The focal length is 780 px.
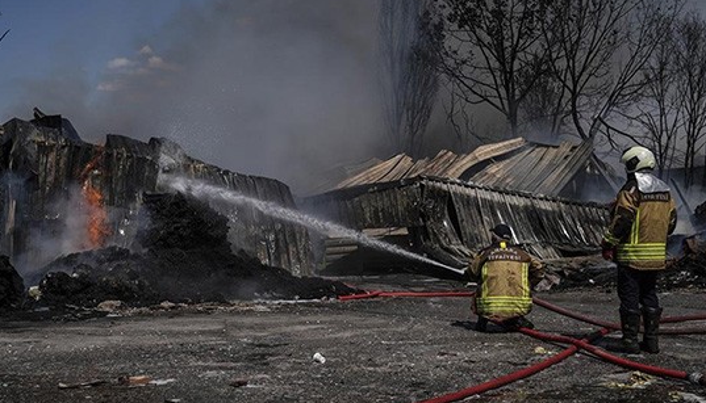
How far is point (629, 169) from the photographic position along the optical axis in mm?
6456

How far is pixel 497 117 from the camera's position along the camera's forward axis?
34.5 meters

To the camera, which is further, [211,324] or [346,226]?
[346,226]

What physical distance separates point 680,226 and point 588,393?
24502 mm

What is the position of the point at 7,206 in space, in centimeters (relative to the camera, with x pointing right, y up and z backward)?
(-530, -8, -1189)

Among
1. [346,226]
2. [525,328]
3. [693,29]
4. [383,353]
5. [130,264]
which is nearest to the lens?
[383,353]

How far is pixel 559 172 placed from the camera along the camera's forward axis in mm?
22093

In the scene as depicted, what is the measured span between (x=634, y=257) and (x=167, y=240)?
7.16 meters

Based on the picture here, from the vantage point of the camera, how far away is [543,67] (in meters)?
27.8

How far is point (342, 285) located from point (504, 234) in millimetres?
4739

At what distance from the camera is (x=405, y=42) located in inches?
1252

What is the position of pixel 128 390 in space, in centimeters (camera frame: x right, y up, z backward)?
(-134, -113, -463)

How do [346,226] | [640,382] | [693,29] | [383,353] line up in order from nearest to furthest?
[640,382] < [383,353] < [346,226] < [693,29]

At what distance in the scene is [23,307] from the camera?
9.24m

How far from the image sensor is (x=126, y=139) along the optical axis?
13.3 metres

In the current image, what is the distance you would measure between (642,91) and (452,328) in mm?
24616

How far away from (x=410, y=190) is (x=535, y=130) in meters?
14.0

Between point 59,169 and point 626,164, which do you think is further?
point 59,169

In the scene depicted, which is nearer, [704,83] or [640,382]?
[640,382]

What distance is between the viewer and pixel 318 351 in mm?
6189

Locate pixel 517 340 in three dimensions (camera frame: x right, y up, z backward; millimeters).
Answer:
(1454, -1233, -6926)

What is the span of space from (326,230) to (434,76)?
53.5 ft

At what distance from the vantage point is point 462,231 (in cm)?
1698
